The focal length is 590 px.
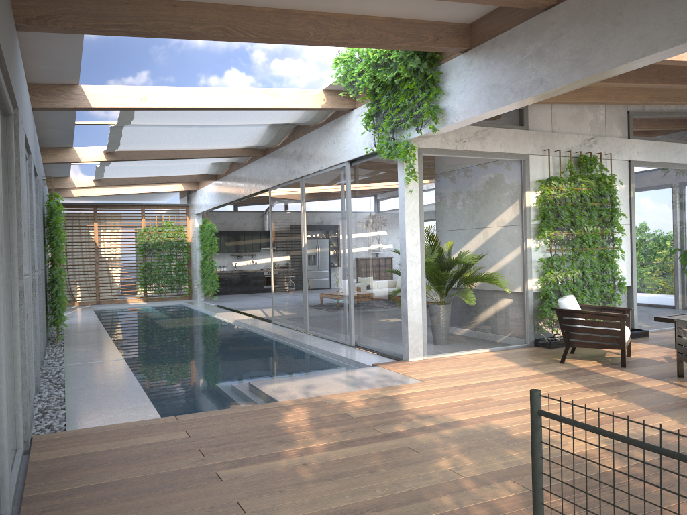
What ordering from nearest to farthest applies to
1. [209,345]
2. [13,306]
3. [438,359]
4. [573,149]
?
[13,306] < [438,359] < [573,149] < [209,345]

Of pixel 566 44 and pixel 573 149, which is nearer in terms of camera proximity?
pixel 566 44

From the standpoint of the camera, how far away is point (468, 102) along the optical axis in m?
6.12

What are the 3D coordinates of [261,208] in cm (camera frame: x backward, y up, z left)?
(-2240, 183, 309)

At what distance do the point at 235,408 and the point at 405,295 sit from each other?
284cm

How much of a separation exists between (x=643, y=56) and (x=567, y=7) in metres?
0.93

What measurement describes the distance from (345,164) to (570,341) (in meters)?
3.99

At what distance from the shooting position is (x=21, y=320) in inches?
170

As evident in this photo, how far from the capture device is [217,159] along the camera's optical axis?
1299cm

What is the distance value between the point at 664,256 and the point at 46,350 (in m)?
9.74

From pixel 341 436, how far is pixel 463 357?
3434 millimetres

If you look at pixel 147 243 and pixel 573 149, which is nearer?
pixel 573 149

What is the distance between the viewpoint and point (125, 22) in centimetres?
468

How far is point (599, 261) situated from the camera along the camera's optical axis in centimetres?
878

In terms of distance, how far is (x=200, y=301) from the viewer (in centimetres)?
1867

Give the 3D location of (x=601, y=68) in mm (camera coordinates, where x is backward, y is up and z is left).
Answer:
(-4621, 1467, -2004)

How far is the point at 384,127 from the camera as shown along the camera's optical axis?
24.1 feet

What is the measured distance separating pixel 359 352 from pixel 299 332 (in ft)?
7.96

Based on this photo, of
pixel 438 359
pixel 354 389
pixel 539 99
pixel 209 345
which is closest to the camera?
pixel 539 99

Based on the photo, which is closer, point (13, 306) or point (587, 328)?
point (13, 306)

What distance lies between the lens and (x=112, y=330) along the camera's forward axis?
39.4ft

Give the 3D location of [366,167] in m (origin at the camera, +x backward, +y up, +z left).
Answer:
(-8.41, 1.27, -0.33)

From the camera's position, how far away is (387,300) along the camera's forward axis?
314 inches
